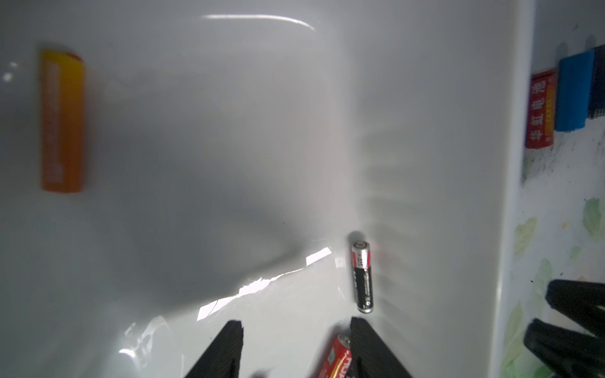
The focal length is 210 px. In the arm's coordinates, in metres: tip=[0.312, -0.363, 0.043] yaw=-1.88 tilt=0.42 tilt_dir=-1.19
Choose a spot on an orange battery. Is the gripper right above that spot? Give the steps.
Orange battery: at (62, 120)
Going straight down, the gripper lands at: (282, 290)
Error right in the picture ≈ -0.079 m
Error up in the picture ≈ 0.080 m
Picture right, in the arm's axes = (cos(yaw), sin(yaw)) = (cos(-1.88), sin(-1.88)) = (-0.304, -0.953)
Picture up, in the arm's axes = (-sin(yaw), cos(yaw)) = (0.953, -0.304)
Move = error right * picture right + error up * picture up = -0.079 * (-0.304, -0.953) + 0.080 * (0.953, -0.304) = (0.100, 0.051) m
New position = tip + move = (0.312, -0.363) + (0.100, 0.051) = (0.412, -0.312) m
Length of the move = sqrt(0.100^2 + 0.051^2) = 0.112 m
Lined up (within 0.02 m)? 0.112 >= 0.02, so no
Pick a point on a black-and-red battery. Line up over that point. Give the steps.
Black-and-red battery: at (363, 274)
Going straight down, the gripper lands at: (282, 290)
Error right in the picture ≈ 0.047 m
Error up in the picture ≈ 0.004 m
Picture right, in the arm's axes = (cos(yaw), sin(yaw)) = (cos(-1.88), sin(-1.88)) = (-0.304, -0.953)
Picture up, in the arm's axes = (-sin(yaw), cos(yaw)) = (0.953, -0.304)
Move = error right * picture right + error up * picture up = 0.047 * (-0.304, -0.953) + 0.004 * (0.953, -0.304) = (-0.010, -0.046) m
New position = tip + move = (0.312, -0.363) + (-0.010, -0.046) = (0.302, -0.409) m
Length of the move = sqrt((-0.010)^2 + (-0.046)^2) = 0.047 m
Lined up to begin with (within 0.02 m)? 0.047 >= 0.02, so no
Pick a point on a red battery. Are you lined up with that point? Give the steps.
Red battery: at (337, 356)
Going straight down, the gripper lands at: (282, 290)
Error right in the picture ≈ 0.033 m
Error up in the picture ≈ -0.047 m
Picture right, in the arm's axes = (cos(yaw), sin(yaw)) = (cos(-1.88), sin(-1.88)) = (-0.304, -0.953)
Picture up, in the arm's axes = (-sin(yaw), cos(yaw)) = (0.953, -0.304)
Move = error right * picture right + error up * picture up = 0.033 * (-0.304, -0.953) + (-0.047) * (0.953, -0.304) = (-0.055, -0.017) m
New position = tip + move = (0.312, -0.363) + (-0.055, -0.017) = (0.257, -0.380) m
Length of the move = sqrt((-0.055)^2 + (-0.017)^2) = 0.058 m
Lined up (within 0.02 m)? 0.058 >= 0.02, so no
